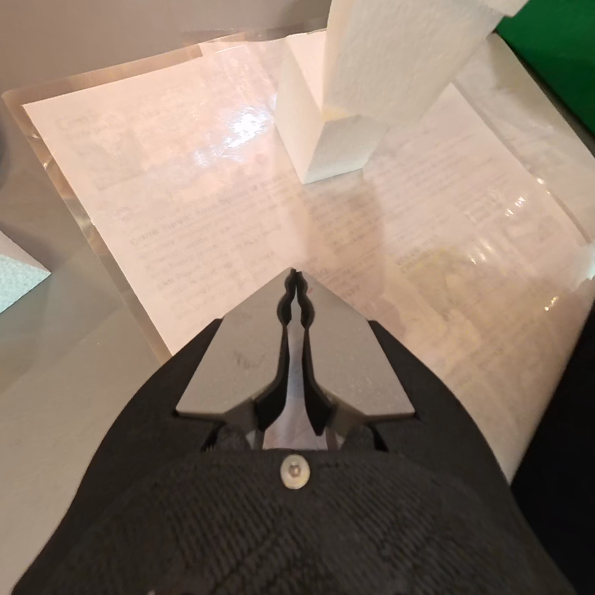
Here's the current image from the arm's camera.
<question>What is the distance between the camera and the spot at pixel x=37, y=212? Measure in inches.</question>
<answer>5.1 inches</answer>
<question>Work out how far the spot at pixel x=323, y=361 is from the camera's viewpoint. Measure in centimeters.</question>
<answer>7.9 centimeters</answer>
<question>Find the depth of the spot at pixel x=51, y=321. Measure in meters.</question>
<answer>0.122 meters</answer>
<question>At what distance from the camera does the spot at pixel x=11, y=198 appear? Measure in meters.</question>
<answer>0.128 meters</answer>
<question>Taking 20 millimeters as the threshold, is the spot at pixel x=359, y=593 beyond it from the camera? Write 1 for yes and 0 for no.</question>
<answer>1</answer>
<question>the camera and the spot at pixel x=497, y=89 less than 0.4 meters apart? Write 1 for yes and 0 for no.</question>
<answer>1</answer>
